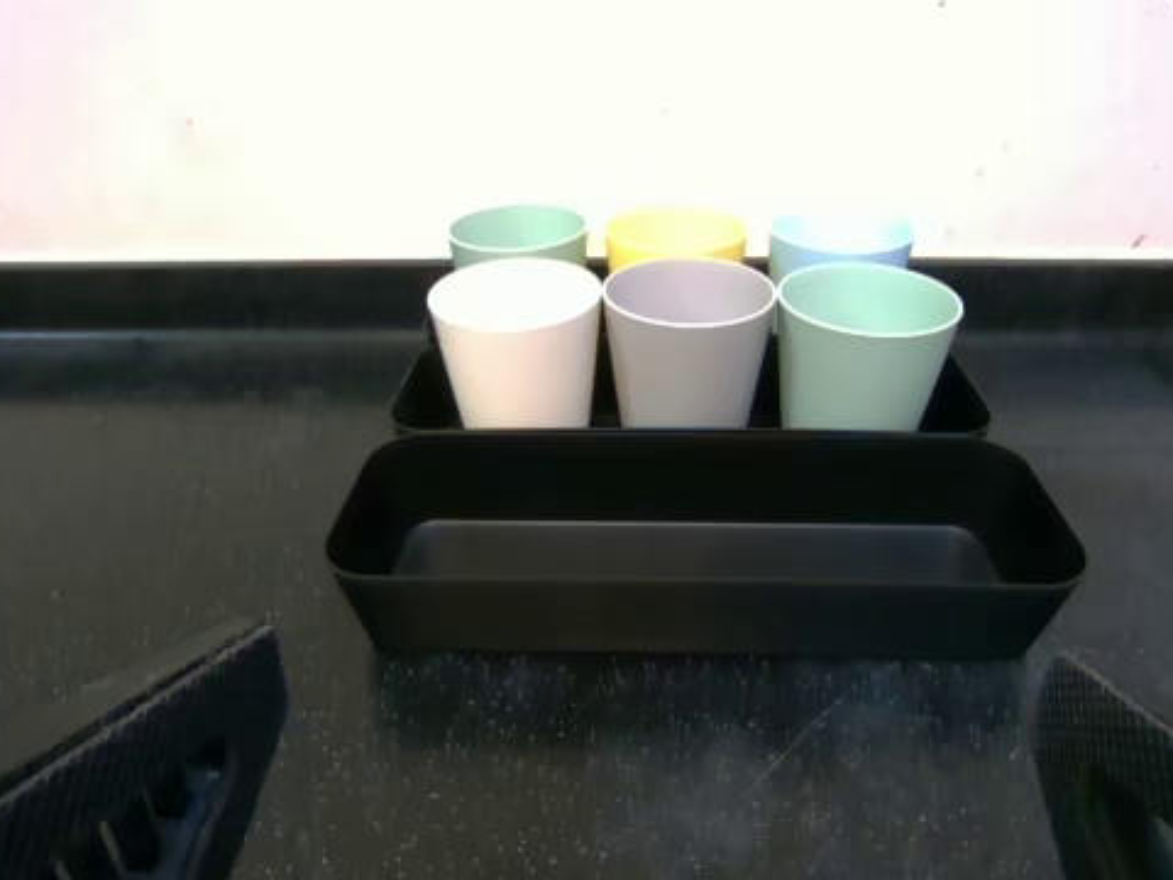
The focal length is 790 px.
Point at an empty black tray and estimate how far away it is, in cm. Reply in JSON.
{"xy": [697, 455], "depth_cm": 32.7}
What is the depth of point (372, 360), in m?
0.473
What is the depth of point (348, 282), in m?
0.480
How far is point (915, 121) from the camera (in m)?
0.426
